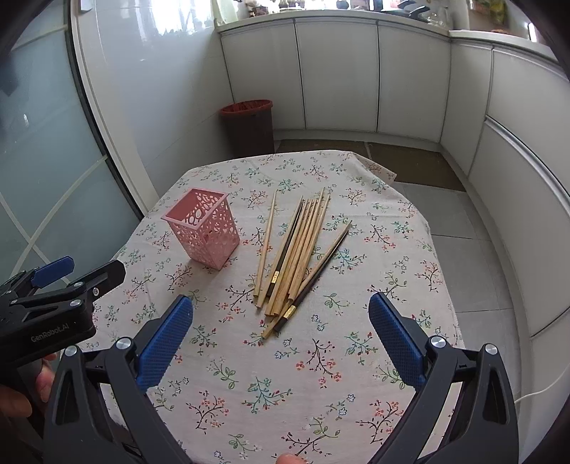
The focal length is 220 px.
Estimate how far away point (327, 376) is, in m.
0.21
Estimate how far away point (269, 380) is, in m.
0.22
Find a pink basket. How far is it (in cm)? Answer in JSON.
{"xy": [214, 245], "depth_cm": 30.9}
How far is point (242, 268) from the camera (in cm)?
33.5
